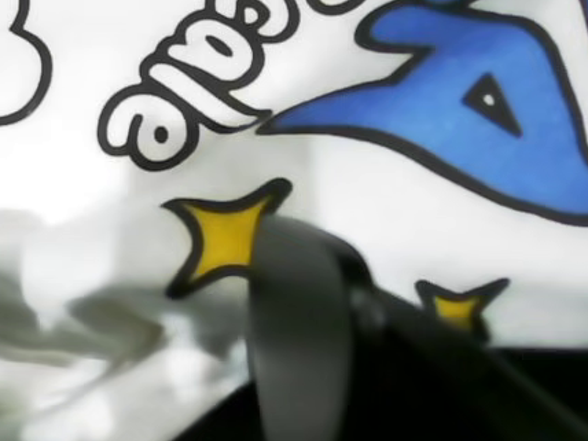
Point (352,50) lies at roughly 19.7 cm from the camera.
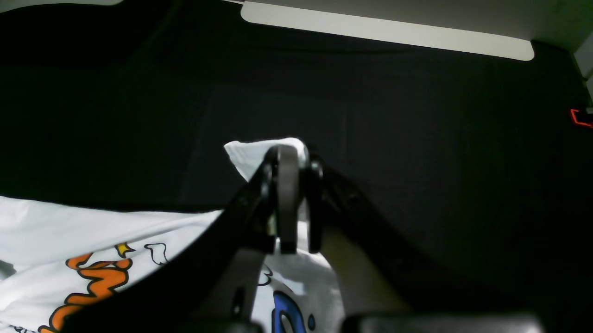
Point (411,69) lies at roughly 43.0 cm from the camera.
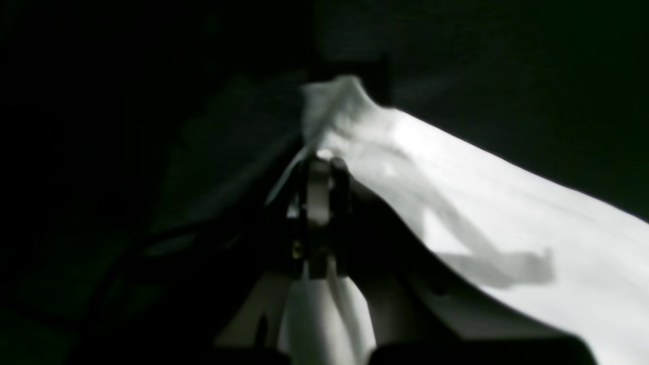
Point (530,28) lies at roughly 11.9 cm from the camera.
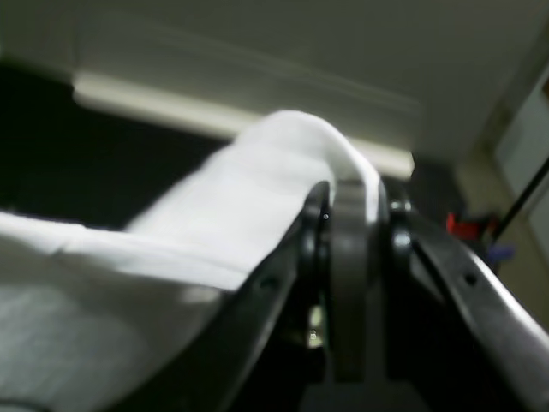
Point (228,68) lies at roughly 70.9 cm from the camera.
